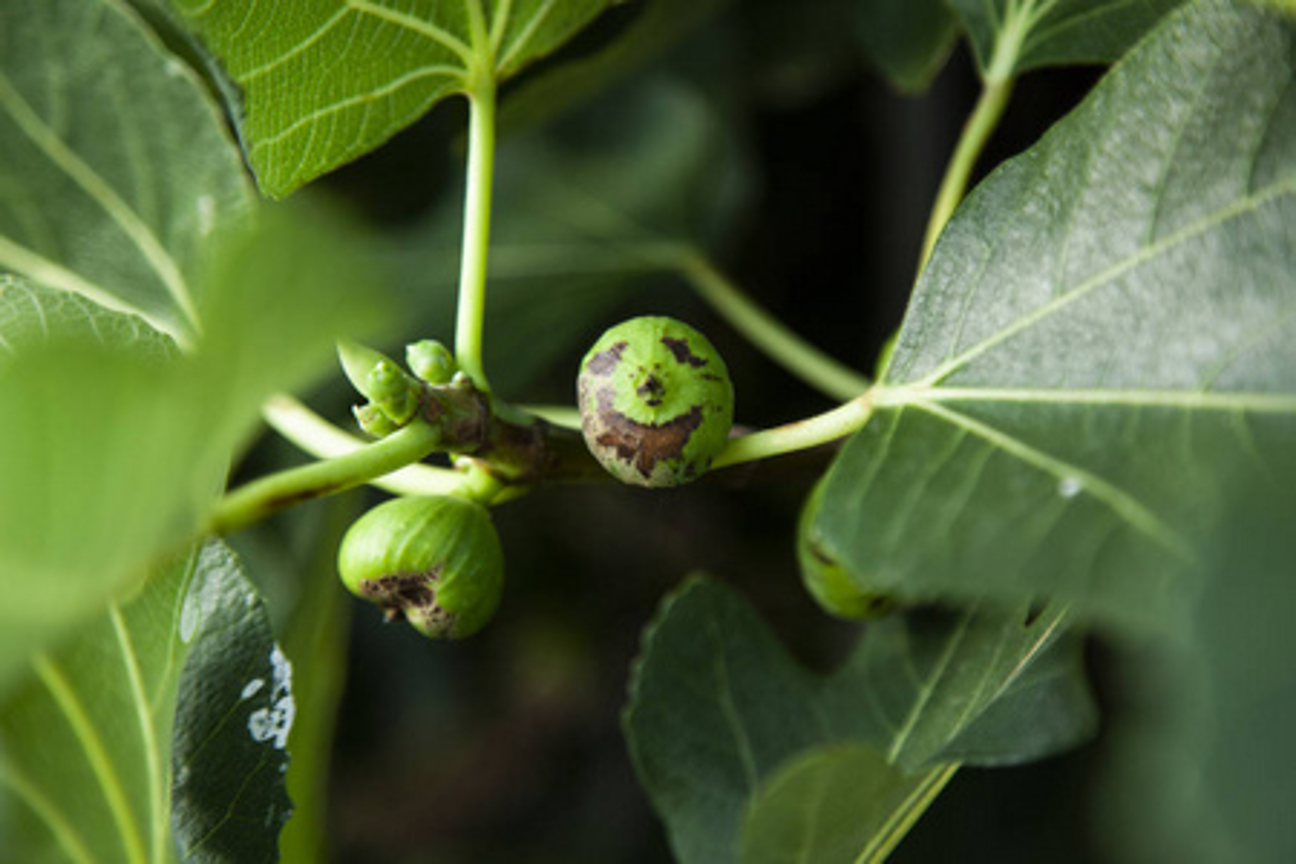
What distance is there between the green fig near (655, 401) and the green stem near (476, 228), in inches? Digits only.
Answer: 2.2
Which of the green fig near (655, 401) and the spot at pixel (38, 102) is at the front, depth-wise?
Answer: green fig near (655, 401)
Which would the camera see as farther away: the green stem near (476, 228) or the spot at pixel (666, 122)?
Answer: spot at pixel (666, 122)
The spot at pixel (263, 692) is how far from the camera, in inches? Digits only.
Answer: 14.4
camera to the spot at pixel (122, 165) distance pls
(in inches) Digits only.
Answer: 16.5
